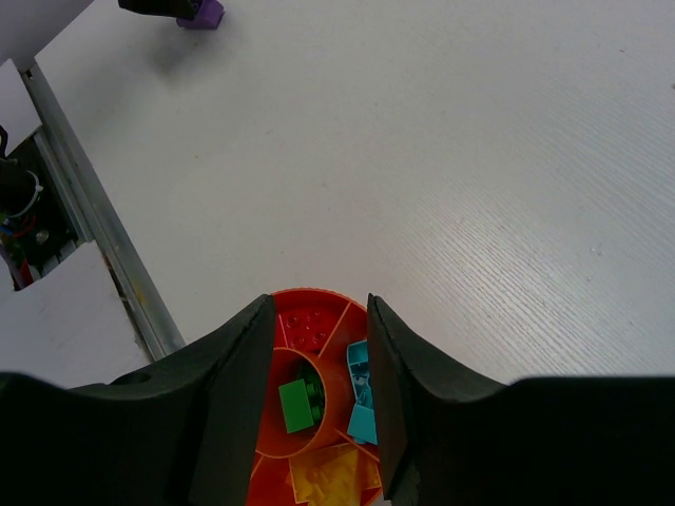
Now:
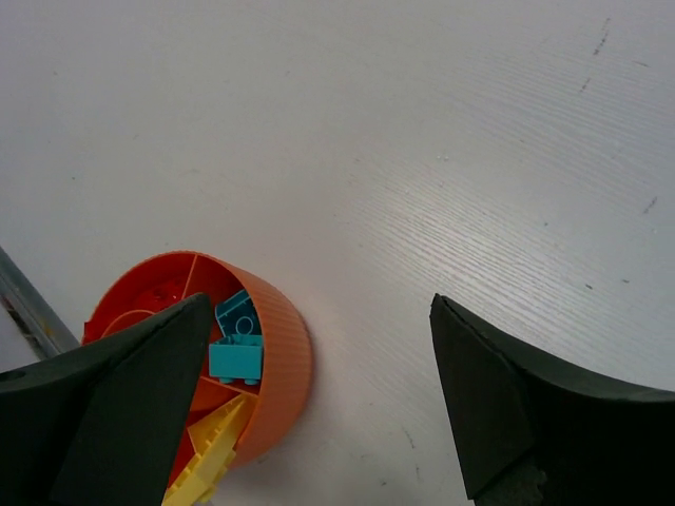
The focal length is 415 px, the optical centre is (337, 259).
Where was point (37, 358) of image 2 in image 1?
[129, 325]
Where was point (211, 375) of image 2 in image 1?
[348, 433]
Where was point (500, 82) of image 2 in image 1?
out of view
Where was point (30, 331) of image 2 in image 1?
[125, 295]
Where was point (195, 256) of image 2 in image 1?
[348, 303]
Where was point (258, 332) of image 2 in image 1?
hidden
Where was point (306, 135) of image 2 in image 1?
[451, 184]
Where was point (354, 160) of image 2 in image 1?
[499, 226]
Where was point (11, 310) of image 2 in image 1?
[110, 268]
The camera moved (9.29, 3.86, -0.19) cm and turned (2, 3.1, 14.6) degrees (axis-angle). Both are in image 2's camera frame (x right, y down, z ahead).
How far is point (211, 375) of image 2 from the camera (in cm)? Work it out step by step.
Match in image 1: (348, 433)
Lens distortion: small
Without the rotation = (348, 433) rotated by (-2, -3.1, -14.6) degrees = (372, 444)
Disparity in x = 372 - 211 = 161 px
Pixels from centre = 372 - 337 = 35 px
Depth = (focal length × move right - pixels from centre × move ahead) / disparity = (415 × 9.29 - 35 × (-0.19)) / 161 = (3855.35 - (-6.65)) / 161 = 3862 / 161 = 24.0 cm
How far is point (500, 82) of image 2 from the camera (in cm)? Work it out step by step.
Match in image 1: out of view, so can't triangulate
Depth by eye ≈ 33.2 cm
